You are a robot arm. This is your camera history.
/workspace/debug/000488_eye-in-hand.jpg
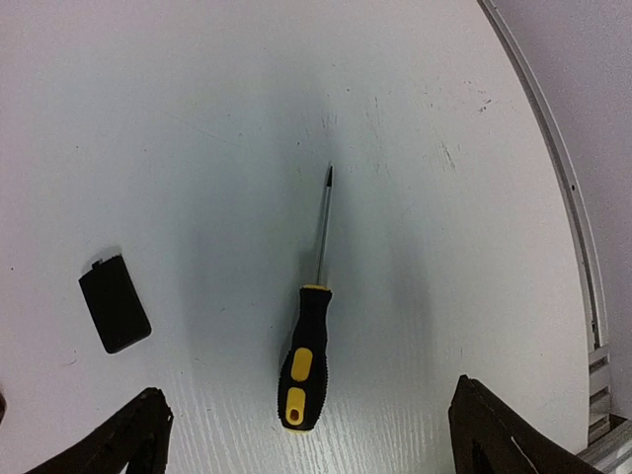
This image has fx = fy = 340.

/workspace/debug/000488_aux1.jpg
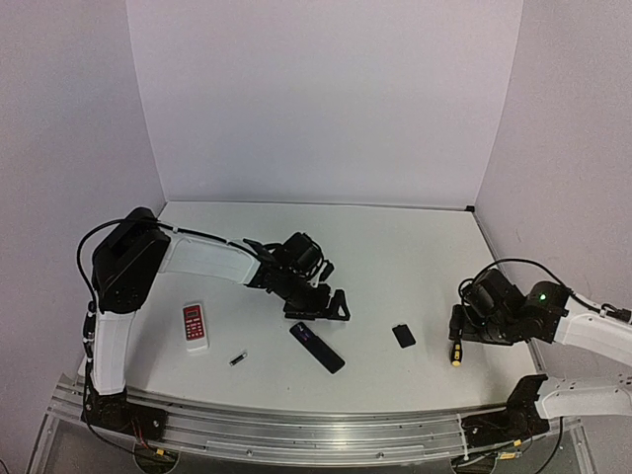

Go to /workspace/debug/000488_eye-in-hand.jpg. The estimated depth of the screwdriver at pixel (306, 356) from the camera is 17.3 centimetres.
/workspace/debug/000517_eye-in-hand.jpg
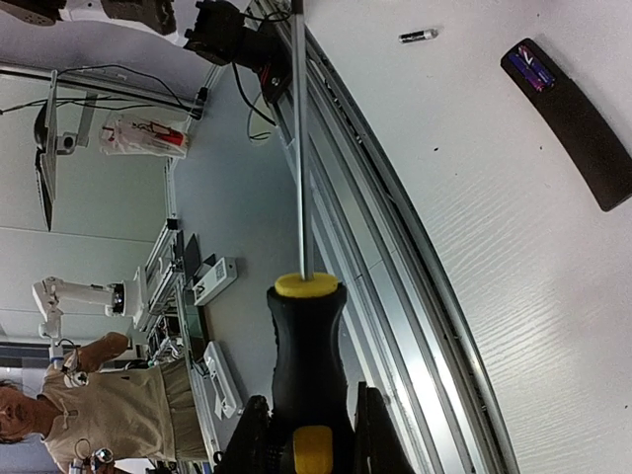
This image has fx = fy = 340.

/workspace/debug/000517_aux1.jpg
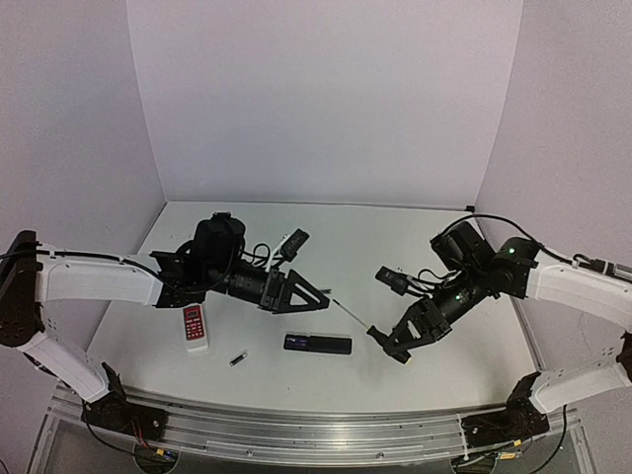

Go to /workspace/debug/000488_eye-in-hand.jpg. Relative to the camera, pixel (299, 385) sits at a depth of 16.7 centimetres.
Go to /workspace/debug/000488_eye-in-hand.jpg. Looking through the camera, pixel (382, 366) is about 19.2 centimetres away.
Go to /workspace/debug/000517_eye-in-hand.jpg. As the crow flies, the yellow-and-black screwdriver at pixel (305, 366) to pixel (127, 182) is 160.0 centimetres.
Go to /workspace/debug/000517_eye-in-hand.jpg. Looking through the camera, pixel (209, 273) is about 55.4 centimetres away.
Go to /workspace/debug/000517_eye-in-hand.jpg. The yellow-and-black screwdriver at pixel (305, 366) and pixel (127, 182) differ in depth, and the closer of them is the yellow-and-black screwdriver at pixel (305, 366).
